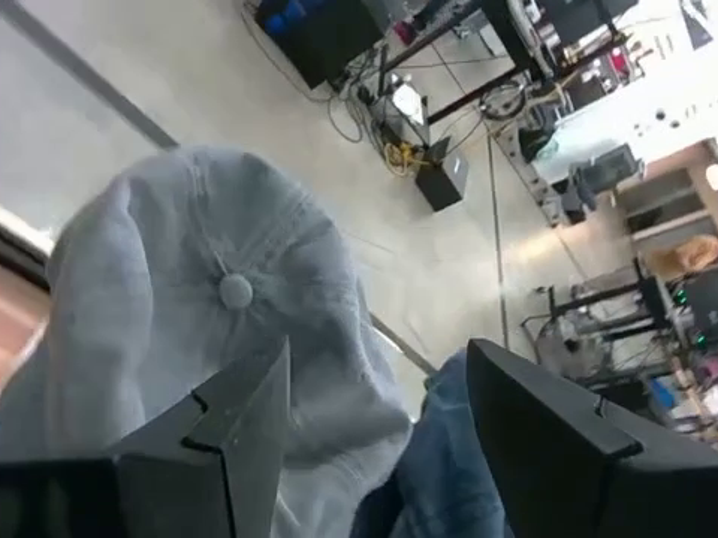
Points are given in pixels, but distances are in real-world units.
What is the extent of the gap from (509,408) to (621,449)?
2.5 cm

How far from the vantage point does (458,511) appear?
0.912 feet

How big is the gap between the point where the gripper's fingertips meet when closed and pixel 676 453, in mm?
60

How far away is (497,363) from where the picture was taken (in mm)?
91

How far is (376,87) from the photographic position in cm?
230.5

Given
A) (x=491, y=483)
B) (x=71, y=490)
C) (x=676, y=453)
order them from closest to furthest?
(x=71, y=490), (x=676, y=453), (x=491, y=483)

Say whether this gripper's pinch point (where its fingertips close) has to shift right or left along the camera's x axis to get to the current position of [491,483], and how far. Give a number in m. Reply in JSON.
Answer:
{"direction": "right", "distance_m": 0.070}

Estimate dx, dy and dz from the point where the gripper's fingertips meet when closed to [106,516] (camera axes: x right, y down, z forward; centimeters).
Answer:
(-2.5, -0.1, -7.4)

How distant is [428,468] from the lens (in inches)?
11.44

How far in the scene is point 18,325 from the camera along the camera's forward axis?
365 mm

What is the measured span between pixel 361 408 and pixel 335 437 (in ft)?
0.058

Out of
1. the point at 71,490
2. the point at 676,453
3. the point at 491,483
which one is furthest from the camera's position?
the point at 491,483

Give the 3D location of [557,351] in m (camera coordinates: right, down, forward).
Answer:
(1.056, 0.443, 2.618)

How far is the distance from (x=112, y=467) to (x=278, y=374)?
0.174 ft

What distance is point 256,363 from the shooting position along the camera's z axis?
0.090 metres

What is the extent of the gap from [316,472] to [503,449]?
0.154 m

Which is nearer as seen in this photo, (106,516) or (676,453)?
(106,516)

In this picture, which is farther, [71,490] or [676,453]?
[676,453]

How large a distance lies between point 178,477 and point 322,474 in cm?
18.8

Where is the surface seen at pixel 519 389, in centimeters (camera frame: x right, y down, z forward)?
(2.7, 2.0, 8.1)

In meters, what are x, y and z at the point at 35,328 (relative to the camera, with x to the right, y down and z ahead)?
(-0.259, 0.047, 0.374)

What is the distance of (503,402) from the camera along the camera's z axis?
88 mm

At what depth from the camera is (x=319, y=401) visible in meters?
0.227

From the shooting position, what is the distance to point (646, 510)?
0.176ft

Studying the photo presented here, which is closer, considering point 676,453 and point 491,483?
point 676,453
